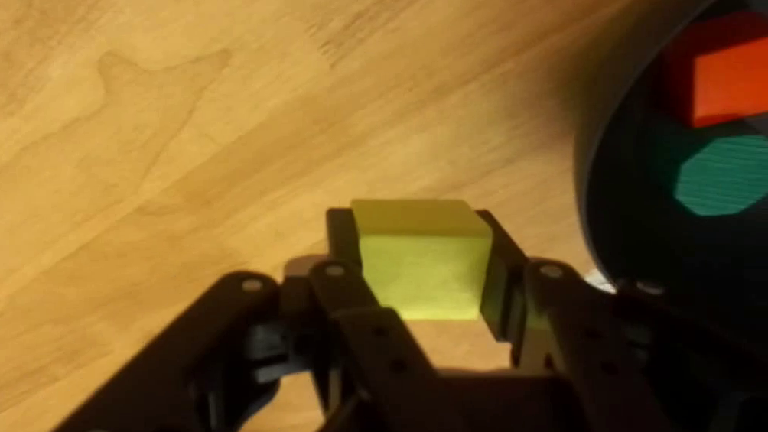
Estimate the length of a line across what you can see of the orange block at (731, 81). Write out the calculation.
Actual size ≈ 4.0 cm
Endpoints: (717, 18), (740, 117)
Size in pixels = √((740 - 717)² + (117 - 18)²) = 102 px
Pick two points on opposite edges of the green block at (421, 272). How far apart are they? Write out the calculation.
Actual size ≈ 3.4 cm
Endpoints: (421, 199), (421, 319)
Size in pixels = 319 - 199 = 120 px
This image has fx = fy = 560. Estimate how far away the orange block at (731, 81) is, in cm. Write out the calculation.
Distance from the camera = focal length × actual size / size in pixels = 560 × 4.0 / 102 = 22.0 cm
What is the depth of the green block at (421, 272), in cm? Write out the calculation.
Distance from the camera = focal length × actual size / size in pixels = 560 × 3.4 / 120 = 15.9 cm
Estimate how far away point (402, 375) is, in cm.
8.6
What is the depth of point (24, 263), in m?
0.35
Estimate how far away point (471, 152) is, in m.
0.28
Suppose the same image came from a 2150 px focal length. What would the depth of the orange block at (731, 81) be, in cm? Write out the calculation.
Distance from the camera = focal length × actual size / size in pixels = 2150 × 4.0 / 102 = 84.3 cm
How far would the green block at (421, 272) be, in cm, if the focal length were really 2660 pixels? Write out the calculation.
Distance from the camera = focal length × actual size / size in pixels = 2660 × 3.4 / 120 = 75.4 cm
